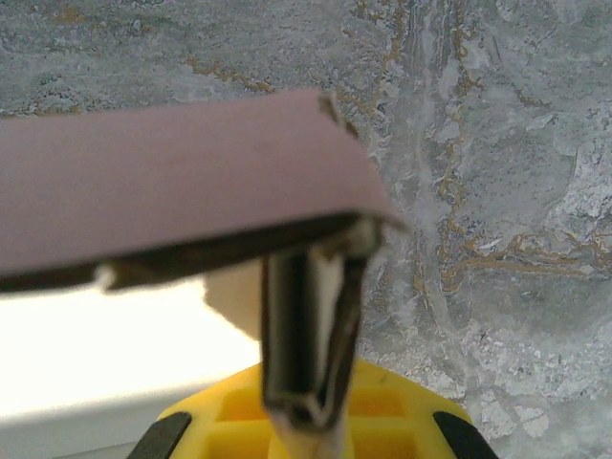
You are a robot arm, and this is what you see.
<question>Pixel column 544, row 252 is how far from pixel column 37, row 354 in cm? Format: JSON</question>
<answer>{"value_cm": 19.7}</answer>
<question>please estimate depth for pixel column 413, row 60
(in cm) Format: JSON</question>
<answer>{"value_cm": 15.4}</answer>
<question>How far away does pixel column 544, row 252 sit from the point where this was shot in cm? Format: JSON</question>
<answer>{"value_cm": 15.9}</answer>
<question>Pixel column 152, row 98 is how far from pixel column 212, row 346 in cm? Format: JSON</question>
<answer>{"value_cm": 9.4}</answer>
<question>From the camera, how far is pixel column 37, row 354 in cm? Format: JSON</question>
<answer>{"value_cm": 12.3}</answer>
